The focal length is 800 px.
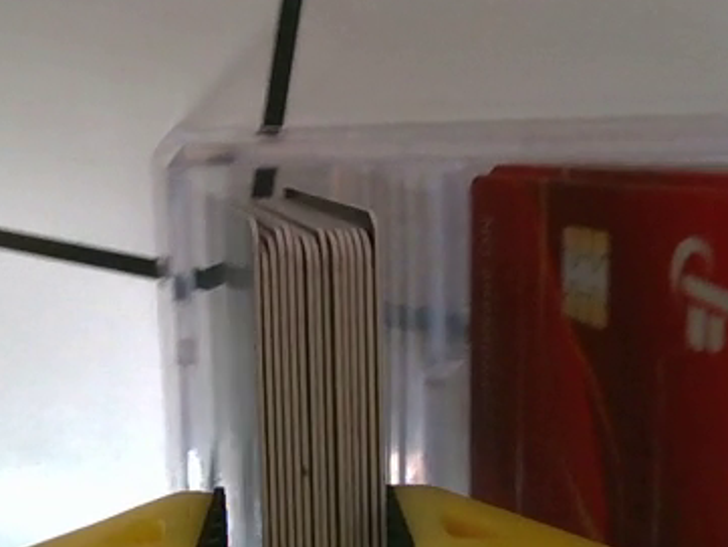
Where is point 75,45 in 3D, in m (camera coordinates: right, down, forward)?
(-0.052, -0.041, 0.137)

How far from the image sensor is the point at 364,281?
0.081 meters

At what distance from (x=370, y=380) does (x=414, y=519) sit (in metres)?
0.014

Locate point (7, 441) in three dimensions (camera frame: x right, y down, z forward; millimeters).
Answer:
(-70, 33, 151)

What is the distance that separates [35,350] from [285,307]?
0.089 meters

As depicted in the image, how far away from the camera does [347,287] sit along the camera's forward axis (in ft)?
0.261

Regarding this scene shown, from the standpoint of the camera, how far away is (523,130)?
0.133 metres

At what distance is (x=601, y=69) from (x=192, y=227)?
7.4cm

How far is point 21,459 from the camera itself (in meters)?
0.151

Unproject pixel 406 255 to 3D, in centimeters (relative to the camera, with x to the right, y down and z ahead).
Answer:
(0.7, -0.3, 13.4)

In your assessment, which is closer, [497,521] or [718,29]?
[497,521]

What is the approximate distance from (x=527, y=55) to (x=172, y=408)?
8.8 cm

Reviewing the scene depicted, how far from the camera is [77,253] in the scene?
0.144 metres

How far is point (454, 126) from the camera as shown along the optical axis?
0.134 metres

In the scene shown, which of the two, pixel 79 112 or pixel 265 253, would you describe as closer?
pixel 265 253

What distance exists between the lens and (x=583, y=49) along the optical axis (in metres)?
0.130

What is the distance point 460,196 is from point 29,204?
0.258ft

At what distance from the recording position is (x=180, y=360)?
14.5 centimetres

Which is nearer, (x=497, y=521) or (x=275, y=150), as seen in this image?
(x=497, y=521)

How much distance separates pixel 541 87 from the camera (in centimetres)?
13.2
